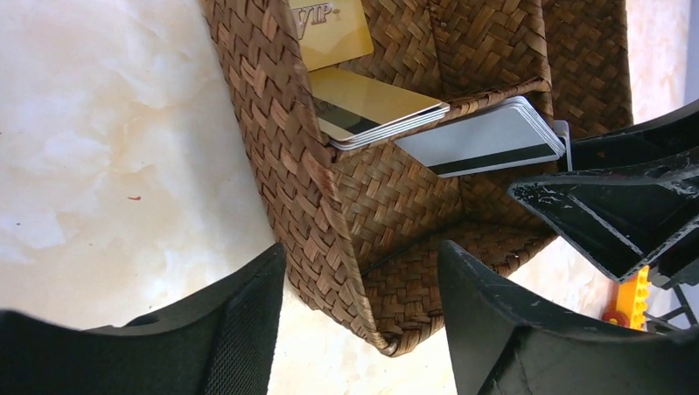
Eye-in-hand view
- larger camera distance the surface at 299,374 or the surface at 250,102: surface at 299,374
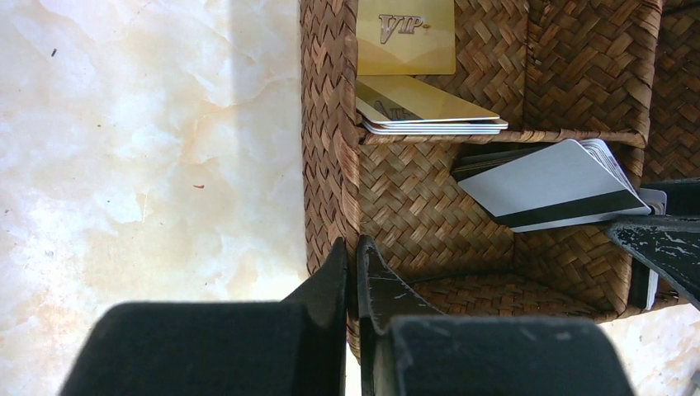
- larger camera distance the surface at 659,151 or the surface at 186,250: surface at 659,151
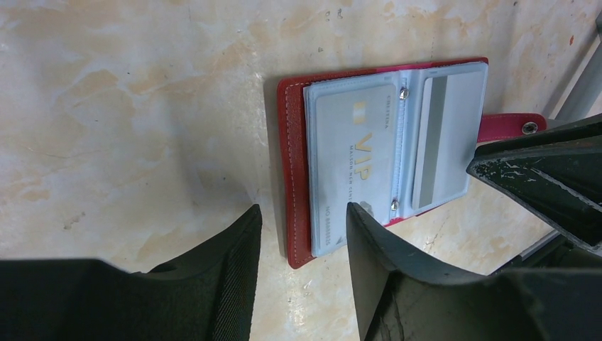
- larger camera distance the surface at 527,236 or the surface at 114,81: surface at 527,236
